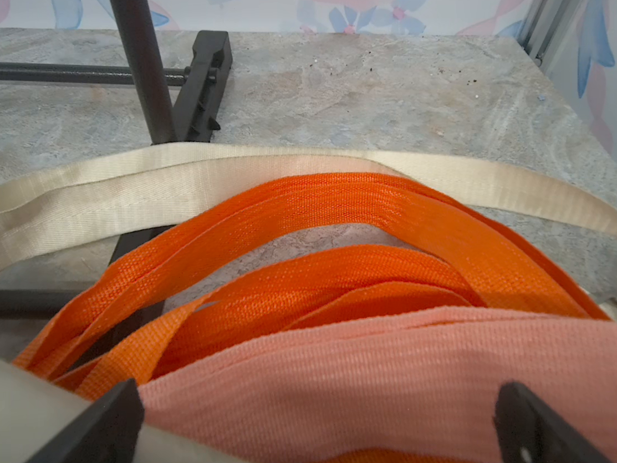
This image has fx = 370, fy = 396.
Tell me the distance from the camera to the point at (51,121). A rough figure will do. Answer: Approx. 30 centimeters
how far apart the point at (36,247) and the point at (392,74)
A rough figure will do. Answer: Approx. 31 centimeters
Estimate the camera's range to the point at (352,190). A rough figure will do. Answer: Approx. 21 centimeters
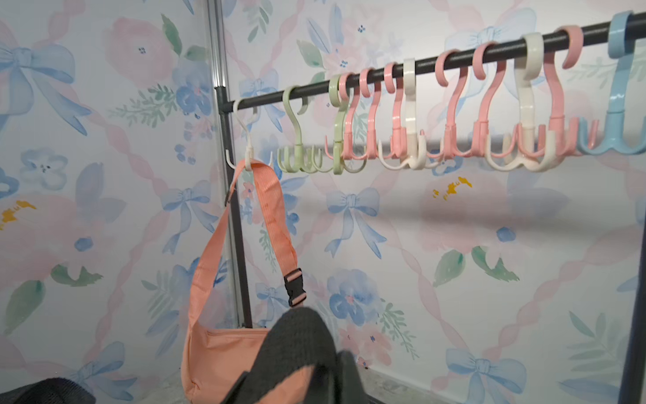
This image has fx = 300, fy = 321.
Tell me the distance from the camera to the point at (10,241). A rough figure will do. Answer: Approx. 55 centimeters
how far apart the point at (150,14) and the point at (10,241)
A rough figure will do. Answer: Approx. 52 centimeters
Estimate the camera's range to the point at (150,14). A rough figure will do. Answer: Approx. 71 centimeters
